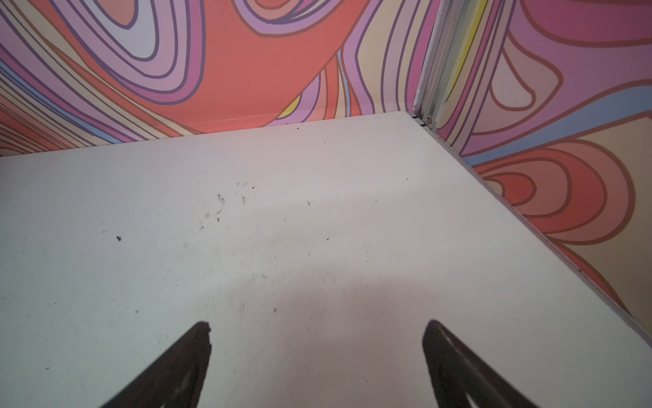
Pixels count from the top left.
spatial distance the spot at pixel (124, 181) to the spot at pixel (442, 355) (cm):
36
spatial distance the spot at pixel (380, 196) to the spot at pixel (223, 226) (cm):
17
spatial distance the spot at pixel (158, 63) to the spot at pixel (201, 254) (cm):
29
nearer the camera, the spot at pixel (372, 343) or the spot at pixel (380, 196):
spot at pixel (372, 343)
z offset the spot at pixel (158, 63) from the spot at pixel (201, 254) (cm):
12
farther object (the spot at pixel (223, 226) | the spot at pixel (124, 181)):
spot at pixel (124, 181)
